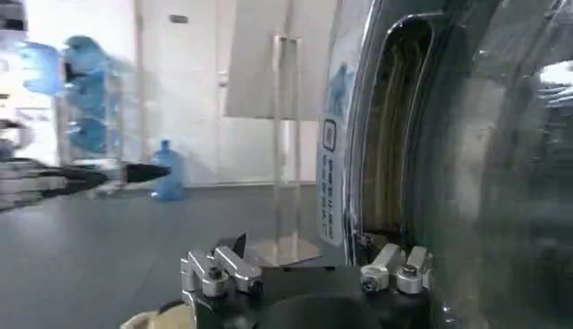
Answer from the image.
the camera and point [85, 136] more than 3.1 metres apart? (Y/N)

N

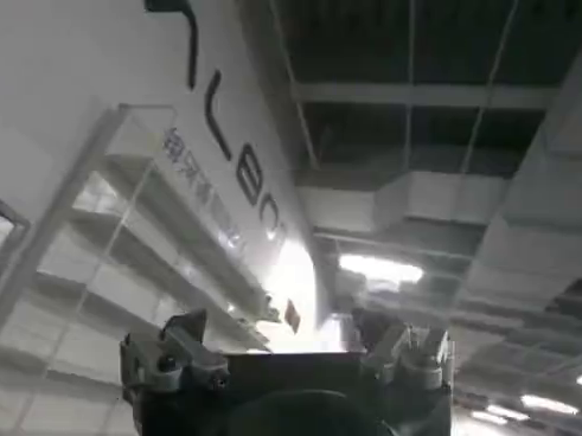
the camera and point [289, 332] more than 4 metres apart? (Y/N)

Y

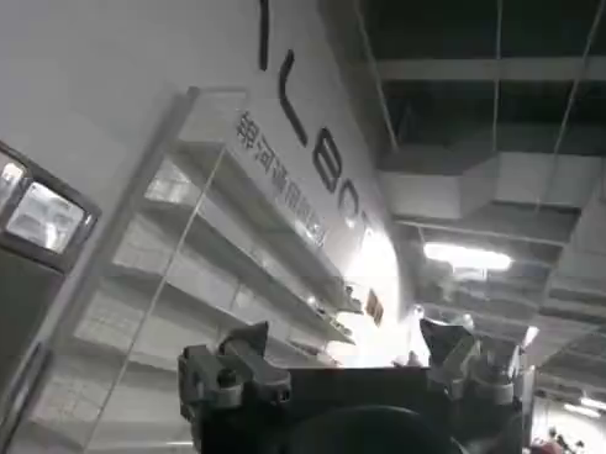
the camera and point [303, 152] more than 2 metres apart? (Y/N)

Y

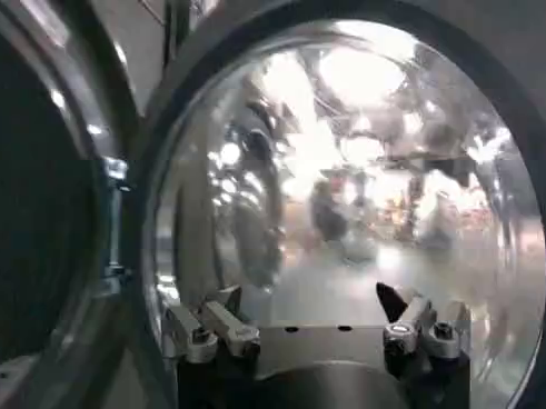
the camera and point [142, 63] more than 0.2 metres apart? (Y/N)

Y

